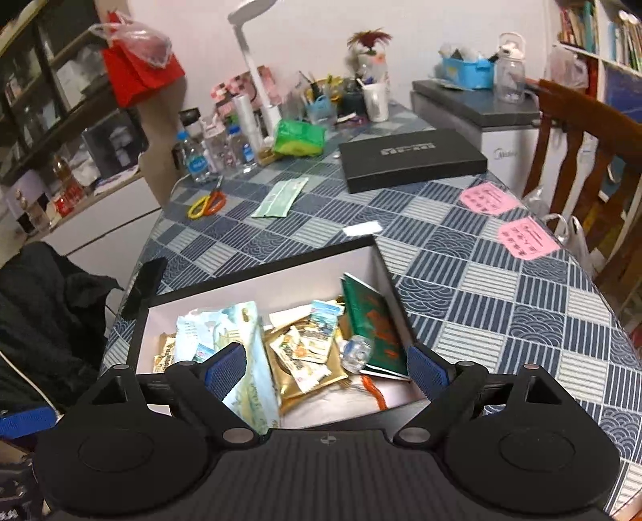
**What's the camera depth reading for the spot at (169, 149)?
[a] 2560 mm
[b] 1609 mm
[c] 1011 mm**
c

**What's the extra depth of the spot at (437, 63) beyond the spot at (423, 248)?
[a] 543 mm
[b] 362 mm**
a

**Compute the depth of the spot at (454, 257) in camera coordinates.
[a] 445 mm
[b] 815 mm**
a

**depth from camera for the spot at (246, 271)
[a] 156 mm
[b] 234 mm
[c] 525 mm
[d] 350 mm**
d

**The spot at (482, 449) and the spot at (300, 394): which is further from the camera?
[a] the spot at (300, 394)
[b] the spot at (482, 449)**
a

